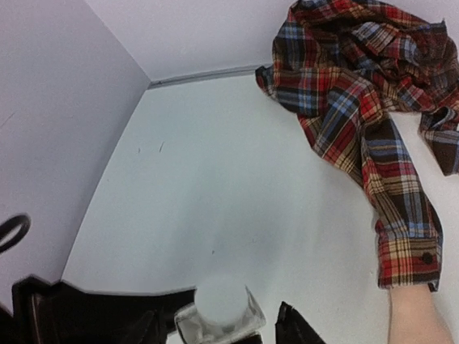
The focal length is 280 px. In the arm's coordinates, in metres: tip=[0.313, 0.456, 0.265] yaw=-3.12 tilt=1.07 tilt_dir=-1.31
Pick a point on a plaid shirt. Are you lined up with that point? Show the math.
Plaid shirt: at (354, 59)
Going straight down, the gripper lands at: (228, 318)
Error right in the picture ≈ 0.146 m
Error up in the picture ≈ 0.360 m
Picture right, in the arm's axes = (cos(yaw), sin(yaw)) = (cos(-3.12), sin(-3.12)) = (-1.000, -0.022)
Picture up, in the arm's axes = (-sin(yaw), cos(yaw)) = (0.022, -1.000)
Move = error right · picture right + error up · picture up = 0.146 · (-1.000, -0.022) + 0.360 · (0.022, -1.000) = (-0.138, -0.363) m
Goal = tip + move = (0.313, 0.456) + (-0.138, -0.363) = (0.175, 0.093) m
Distance to move = √((-0.138)² + (-0.363)²) = 0.388 m
Lined up (within 0.02 m)? 0.388 ≥ 0.02, so no
